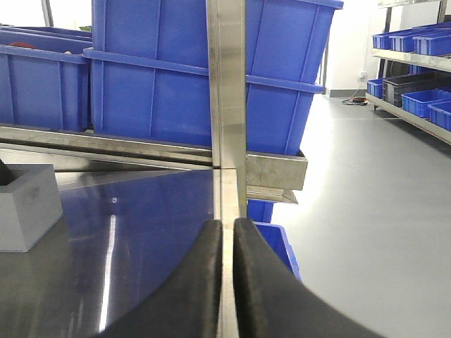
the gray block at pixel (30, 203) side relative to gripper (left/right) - left
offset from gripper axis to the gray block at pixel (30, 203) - left 24 cm, then down 14 cm
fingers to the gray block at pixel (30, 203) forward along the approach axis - 28 cm
